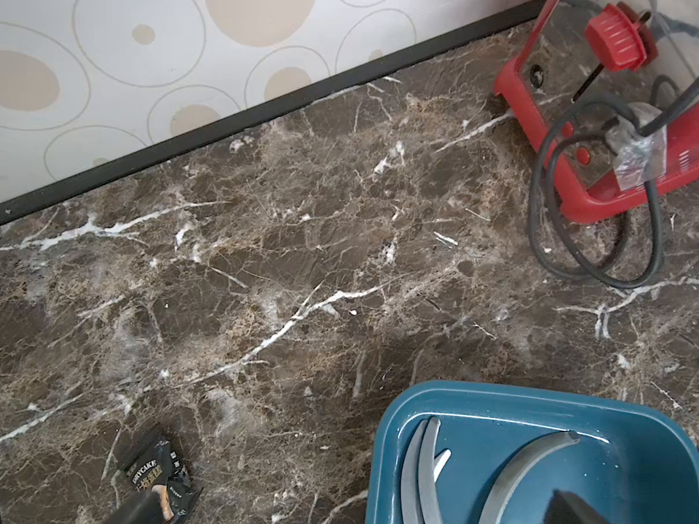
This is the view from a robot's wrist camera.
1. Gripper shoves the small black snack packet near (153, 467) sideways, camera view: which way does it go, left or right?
Left.
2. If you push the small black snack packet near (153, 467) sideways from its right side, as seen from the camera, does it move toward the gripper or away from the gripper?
Away from the gripper.
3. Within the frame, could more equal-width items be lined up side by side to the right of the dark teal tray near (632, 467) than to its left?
No.
